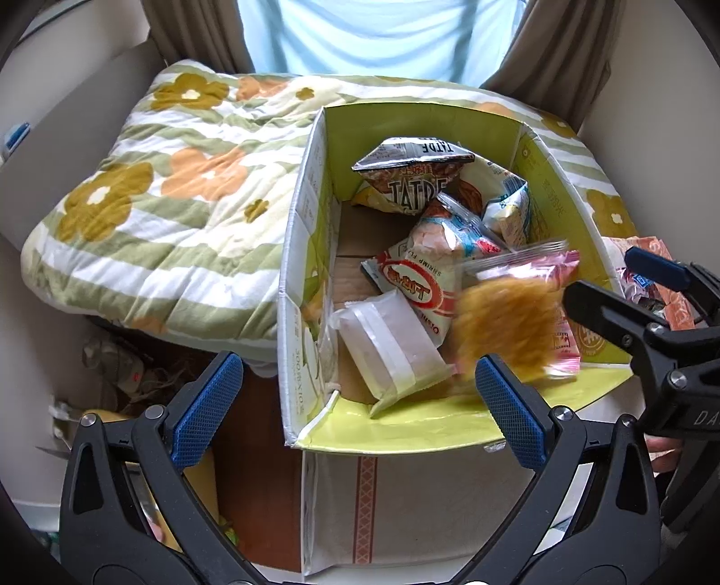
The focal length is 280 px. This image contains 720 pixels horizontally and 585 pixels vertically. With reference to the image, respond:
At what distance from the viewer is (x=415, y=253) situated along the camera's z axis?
250mm

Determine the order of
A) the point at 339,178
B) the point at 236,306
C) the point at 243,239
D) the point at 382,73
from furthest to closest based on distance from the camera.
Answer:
the point at 382,73 > the point at 243,239 > the point at 236,306 > the point at 339,178

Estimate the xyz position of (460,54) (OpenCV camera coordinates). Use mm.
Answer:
(475, -1042, 932)

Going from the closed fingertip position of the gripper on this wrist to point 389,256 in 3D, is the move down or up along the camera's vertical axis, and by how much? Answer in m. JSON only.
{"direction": "up", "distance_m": 0.055}

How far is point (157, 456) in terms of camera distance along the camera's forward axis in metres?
0.04

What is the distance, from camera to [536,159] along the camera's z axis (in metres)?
0.26

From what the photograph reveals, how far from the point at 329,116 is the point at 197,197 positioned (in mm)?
514

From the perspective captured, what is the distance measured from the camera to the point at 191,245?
0.55 m

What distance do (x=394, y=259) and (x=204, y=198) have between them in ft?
1.91

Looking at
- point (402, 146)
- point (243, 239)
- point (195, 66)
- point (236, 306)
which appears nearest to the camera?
point (402, 146)

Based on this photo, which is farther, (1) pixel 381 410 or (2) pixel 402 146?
(2) pixel 402 146

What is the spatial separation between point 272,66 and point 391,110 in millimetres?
1153

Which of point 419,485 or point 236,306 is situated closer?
point 419,485

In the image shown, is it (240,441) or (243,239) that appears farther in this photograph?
(240,441)

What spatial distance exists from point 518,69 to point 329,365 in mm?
1439

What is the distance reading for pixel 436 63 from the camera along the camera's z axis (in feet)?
3.25

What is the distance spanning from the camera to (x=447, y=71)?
102.3 cm

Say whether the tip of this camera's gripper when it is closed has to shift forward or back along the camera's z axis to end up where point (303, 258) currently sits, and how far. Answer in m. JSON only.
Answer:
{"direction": "forward", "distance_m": 0.070}

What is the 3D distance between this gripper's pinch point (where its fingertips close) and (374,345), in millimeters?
96

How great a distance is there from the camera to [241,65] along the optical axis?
0.89 m

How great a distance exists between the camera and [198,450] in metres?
0.06

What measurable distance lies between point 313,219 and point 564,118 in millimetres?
1501

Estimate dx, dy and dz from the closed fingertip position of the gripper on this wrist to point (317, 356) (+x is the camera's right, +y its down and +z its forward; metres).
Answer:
(-0.033, 0.028, 0.079)

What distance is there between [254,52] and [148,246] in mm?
1032

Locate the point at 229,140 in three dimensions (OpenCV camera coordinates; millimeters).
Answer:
(-410, -426, 732)

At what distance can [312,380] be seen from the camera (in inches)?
7.23

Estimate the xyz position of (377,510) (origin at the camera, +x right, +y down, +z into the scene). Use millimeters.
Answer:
(16, 208, 180)
